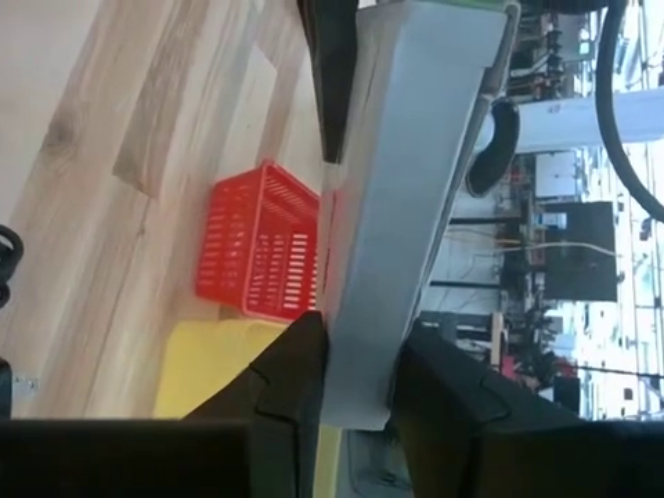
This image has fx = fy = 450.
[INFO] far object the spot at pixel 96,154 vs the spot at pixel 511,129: The spot at pixel 511,129
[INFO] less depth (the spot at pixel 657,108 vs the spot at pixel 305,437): The spot at pixel 305,437
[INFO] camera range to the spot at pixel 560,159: 3.4m
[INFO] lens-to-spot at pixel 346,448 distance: 2.8m
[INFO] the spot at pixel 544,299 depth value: 3.1m
